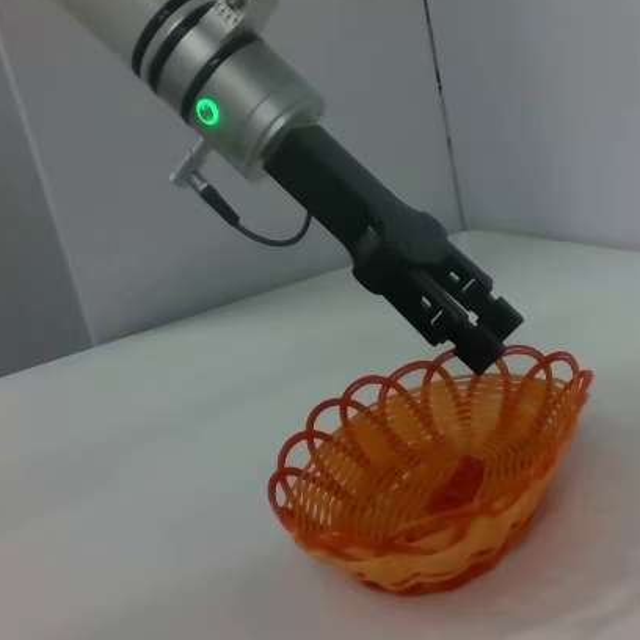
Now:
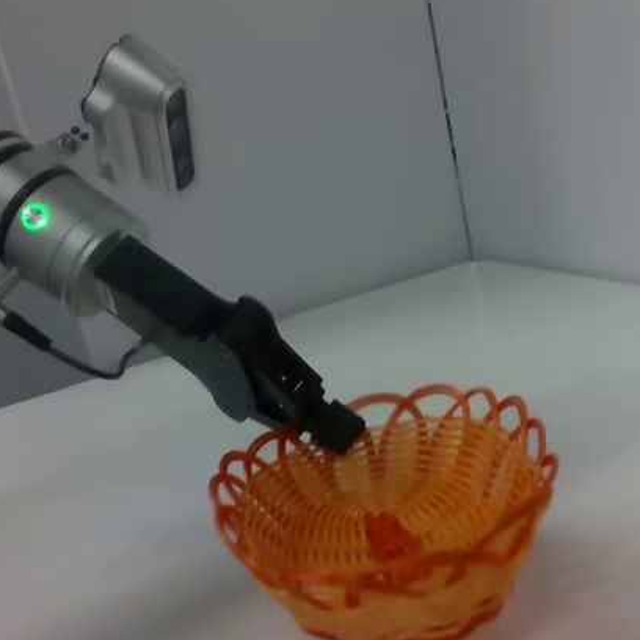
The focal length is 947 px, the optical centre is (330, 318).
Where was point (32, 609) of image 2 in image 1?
[45, 564]
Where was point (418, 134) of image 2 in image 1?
[411, 104]
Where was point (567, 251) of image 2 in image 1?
[561, 219]
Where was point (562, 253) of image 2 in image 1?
[556, 221]
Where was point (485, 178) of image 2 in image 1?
[479, 147]
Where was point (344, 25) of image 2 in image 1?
out of view
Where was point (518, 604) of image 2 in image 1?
[525, 548]
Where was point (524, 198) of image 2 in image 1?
[518, 167]
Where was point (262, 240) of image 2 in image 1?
[258, 211]
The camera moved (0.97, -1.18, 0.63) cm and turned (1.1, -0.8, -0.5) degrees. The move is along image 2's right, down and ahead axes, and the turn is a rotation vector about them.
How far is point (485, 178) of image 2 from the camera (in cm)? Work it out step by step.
Match in image 1: (479, 147)
Lens distortion: small
Without the rotation = (479, 147) rotated by (-1.1, 0.8, 0.5) degrees = (493, 167)
Shift in y = 167 − 178 = -11 px
Pixels from centre = 167 − 318 = -151 px
Depth = (focal length × move down − pixels from centre × move ahead) / shift = (947 × (-1.18) − (-151) × 0.63) / (-11) = (-1117.46 − (-95.13)) / (-11) = -1022.33 / (-11) = 92.9 cm
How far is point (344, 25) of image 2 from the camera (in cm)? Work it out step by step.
Match in image 1: out of view, so can't triangulate
Depth ≈ 89.6 cm
